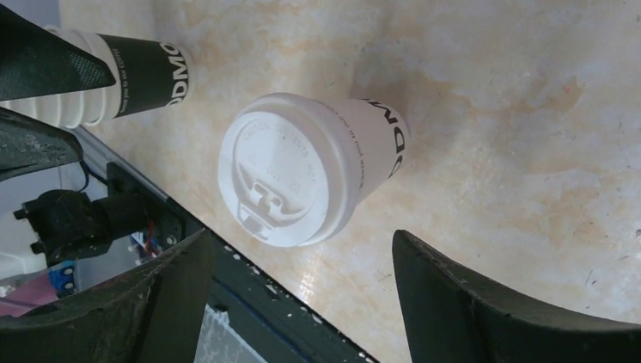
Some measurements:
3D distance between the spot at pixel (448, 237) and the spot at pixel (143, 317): 24 centimetres.
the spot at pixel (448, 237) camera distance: 28 centimetres.
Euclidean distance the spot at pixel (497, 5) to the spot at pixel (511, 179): 11 centimetres.
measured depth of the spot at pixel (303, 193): 20 centimetres.
